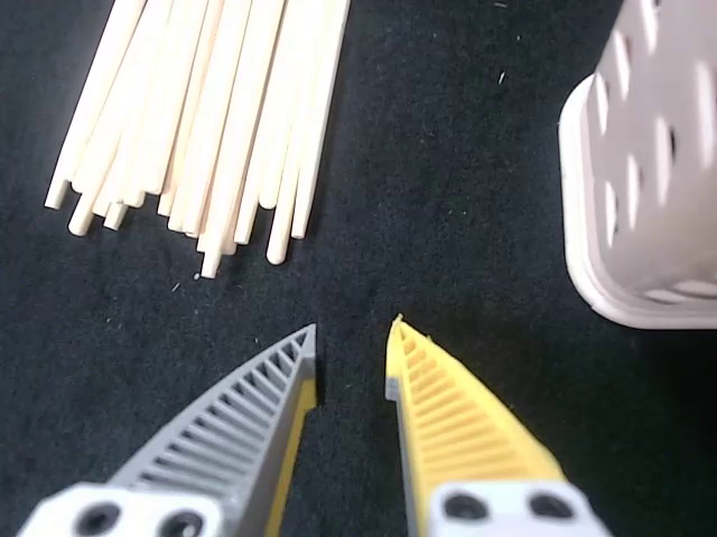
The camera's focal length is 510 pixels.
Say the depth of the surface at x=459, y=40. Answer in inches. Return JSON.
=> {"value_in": 6.3}
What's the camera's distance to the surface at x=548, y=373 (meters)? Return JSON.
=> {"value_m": 0.137}
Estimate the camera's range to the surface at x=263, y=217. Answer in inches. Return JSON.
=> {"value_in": 6.4}
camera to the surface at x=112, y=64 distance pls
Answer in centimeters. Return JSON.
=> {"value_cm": 18.1}
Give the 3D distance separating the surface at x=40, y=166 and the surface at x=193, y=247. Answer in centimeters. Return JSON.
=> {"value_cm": 7.1}
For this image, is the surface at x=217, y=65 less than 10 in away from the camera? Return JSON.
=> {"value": true}
